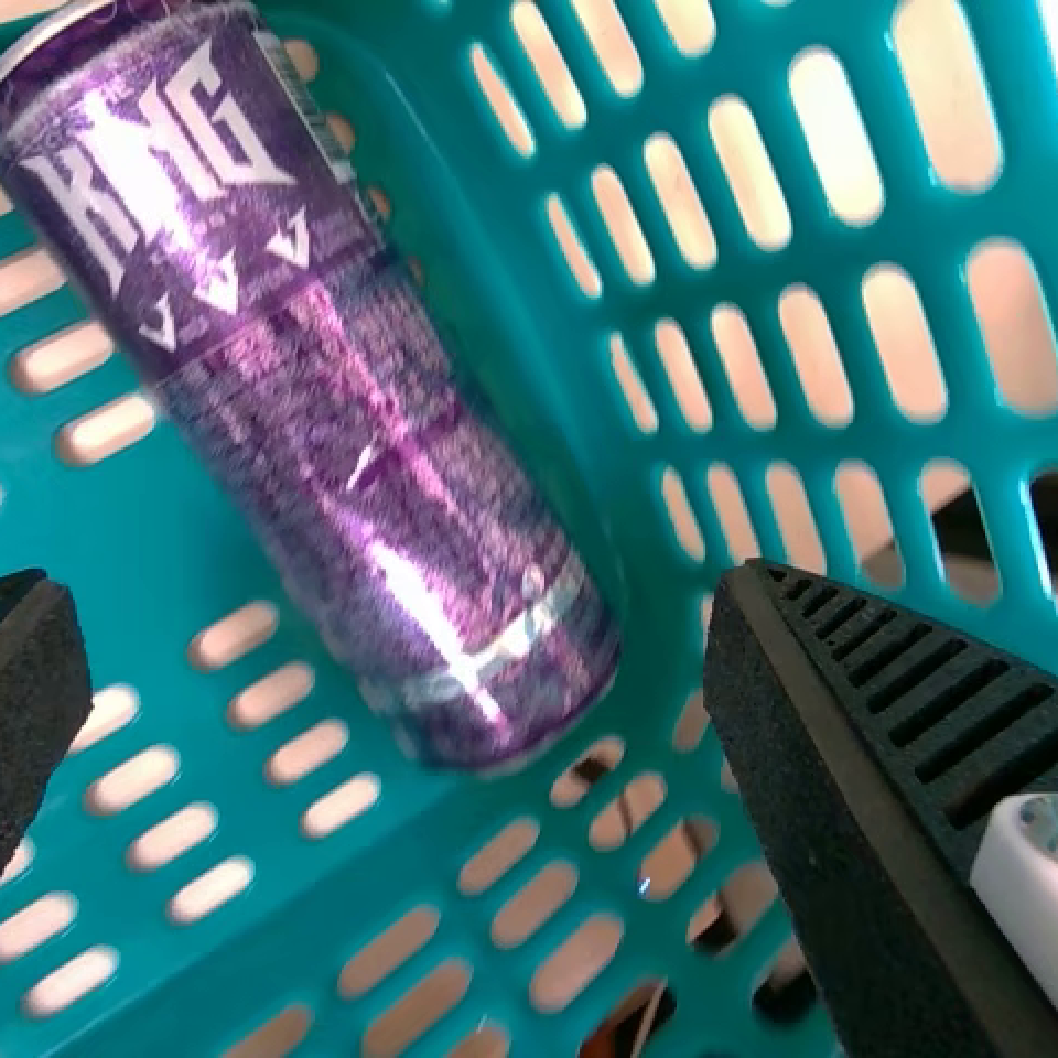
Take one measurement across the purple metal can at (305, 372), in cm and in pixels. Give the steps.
True span: about 4.9 cm
Endpoints: (197, 449), (415, 296)
Apparent span = sqrt((415 - 197)^2 + (449 - 296)^2) = 266 px
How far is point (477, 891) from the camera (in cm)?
19.7
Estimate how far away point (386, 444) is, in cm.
15.5
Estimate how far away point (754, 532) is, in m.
0.189
